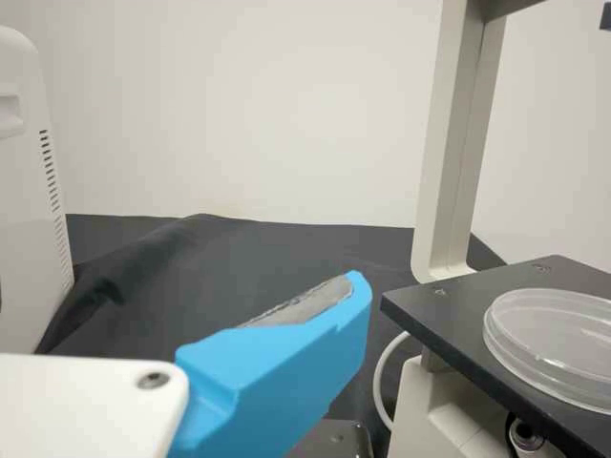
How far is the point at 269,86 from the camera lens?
2.277ft

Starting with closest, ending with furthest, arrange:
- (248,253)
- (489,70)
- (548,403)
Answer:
(548,403) < (489,70) < (248,253)

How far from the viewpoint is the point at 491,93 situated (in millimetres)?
300

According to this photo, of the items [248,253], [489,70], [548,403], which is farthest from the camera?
[248,253]

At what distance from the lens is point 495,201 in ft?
2.44

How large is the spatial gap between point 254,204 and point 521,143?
1.543ft

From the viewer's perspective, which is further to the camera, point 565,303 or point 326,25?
point 326,25

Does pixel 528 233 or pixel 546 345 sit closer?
pixel 546 345

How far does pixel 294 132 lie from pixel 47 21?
1.416ft

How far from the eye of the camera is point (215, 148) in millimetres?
737

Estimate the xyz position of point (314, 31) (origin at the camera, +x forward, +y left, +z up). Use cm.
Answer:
(66.0, -2.0, 31.4)

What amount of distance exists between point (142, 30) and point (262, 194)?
1.067 ft

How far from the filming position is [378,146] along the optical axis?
72.1 cm

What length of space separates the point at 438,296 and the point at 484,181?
540 millimetres

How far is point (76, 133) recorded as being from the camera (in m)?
0.74

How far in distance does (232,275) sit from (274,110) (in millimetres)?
312

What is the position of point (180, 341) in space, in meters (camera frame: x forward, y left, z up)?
(0.431, 0.124, -0.115)

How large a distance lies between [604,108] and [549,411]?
68.3 cm

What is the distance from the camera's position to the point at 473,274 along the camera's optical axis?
0.29m

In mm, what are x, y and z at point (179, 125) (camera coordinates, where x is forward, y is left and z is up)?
(725, 213, 181)

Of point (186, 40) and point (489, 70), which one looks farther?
point (186, 40)

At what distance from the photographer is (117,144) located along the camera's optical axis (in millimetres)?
743

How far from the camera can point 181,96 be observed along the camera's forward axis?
2.320 feet
